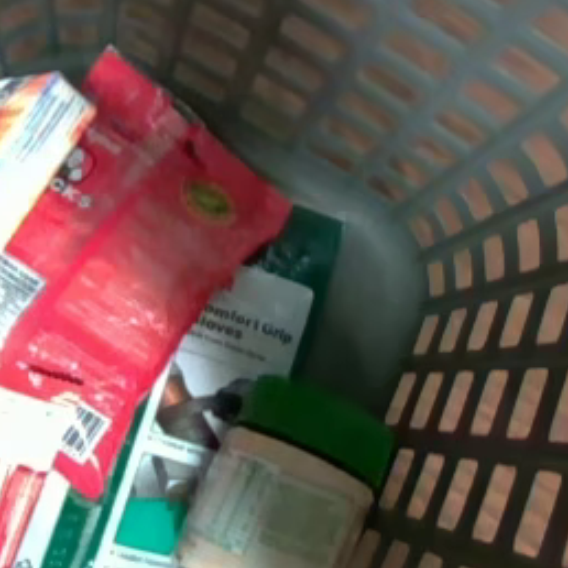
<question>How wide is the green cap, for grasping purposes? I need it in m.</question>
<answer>approx. 0.023 metres</answer>
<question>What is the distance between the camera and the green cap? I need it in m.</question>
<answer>approx. 0.284 metres</answer>
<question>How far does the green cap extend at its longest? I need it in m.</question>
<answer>approx. 0.062 metres</answer>
